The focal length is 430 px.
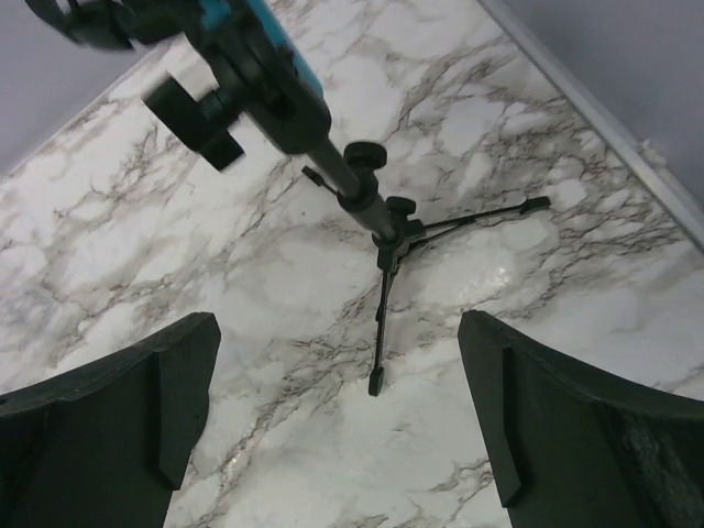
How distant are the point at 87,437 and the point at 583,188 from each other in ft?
1.131

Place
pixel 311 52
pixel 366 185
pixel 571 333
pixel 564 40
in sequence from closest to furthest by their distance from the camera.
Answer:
pixel 366 185 → pixel 571 333 → pixel 564 40 → pixel 311 52

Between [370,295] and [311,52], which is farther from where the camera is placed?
[311,52]

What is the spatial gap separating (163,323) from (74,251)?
0.139 metres

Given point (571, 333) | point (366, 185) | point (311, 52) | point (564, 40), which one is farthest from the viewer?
point (311, 52)

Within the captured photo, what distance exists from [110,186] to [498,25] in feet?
1.332

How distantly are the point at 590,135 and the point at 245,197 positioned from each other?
0.964 feet

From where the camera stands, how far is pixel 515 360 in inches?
3.94

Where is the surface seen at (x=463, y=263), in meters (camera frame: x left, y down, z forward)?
(-0.086, -0.002, 0.340)

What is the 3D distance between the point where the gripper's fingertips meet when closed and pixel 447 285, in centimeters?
20.8

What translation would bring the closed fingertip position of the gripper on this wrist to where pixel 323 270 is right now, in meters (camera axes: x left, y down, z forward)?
(0.020, -0.017, 0.221)

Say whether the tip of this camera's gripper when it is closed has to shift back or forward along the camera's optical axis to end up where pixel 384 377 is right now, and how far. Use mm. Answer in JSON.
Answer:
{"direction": "forward", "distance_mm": 194}

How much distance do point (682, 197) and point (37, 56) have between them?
57.7 cm

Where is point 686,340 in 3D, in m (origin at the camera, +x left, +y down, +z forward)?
(-0.228, 0.051, 0.293)

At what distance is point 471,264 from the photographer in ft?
1.111

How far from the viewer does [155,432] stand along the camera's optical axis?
0.341 ft

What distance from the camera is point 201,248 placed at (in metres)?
0.405

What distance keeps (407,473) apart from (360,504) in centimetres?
4.5

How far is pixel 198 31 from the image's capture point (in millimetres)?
115

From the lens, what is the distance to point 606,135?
333 millimetres

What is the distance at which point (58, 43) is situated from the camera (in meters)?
0.415

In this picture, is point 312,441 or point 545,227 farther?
point 312,441

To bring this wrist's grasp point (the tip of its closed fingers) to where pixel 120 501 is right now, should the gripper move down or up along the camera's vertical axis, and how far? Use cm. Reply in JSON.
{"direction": "down", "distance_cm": 2.9}

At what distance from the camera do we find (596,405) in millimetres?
69

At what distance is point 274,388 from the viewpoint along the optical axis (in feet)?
1.198

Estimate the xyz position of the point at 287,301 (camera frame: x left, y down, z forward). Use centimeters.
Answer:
(5.8, 3.1, 37.4)

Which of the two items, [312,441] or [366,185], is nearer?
[366,185]
